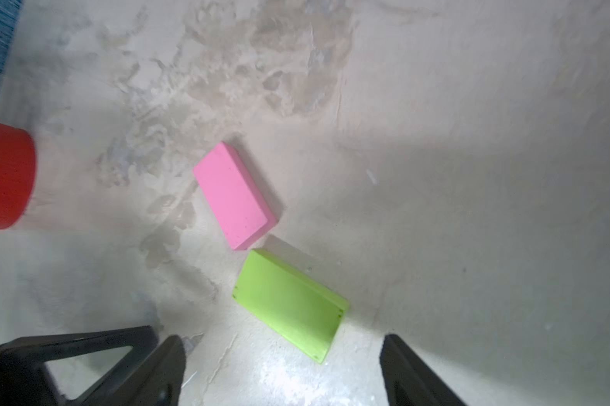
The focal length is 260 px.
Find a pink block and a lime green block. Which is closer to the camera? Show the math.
Pink block: at (235, 195), depth ≈ 16.0 cm
Lime green block: at (291, 302), depth ≈ 13.9 cm
Compare the depths: 13.9 < 16.0
Closer: lime green block
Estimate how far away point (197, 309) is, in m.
0.178
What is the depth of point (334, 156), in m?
0.155
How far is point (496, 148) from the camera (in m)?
0.126
